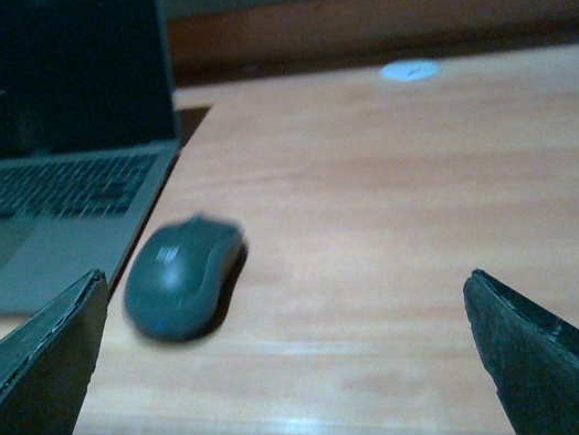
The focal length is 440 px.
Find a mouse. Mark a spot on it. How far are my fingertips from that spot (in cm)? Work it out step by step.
Where the fingertips would meet: at (281, 288), depth ≈ 10.0 cm
Mouse: at (183, 276), depth ≈ 24.5 cm
Forward = object depth - fingertip depth = 24.5 - 10.0 = 14.5 cm
Right of the fingertips ≈ -4.3 cm
Down from the fingertips ≈ 2.6 cm
Distance = sqrt(forward^2 + right^2 + down^2) = sqrt(14.5^2 + (-4.3)^2 + 2.6^2) = 15.3 cm
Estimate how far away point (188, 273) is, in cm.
24.6
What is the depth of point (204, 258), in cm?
25.6
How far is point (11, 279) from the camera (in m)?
0.31
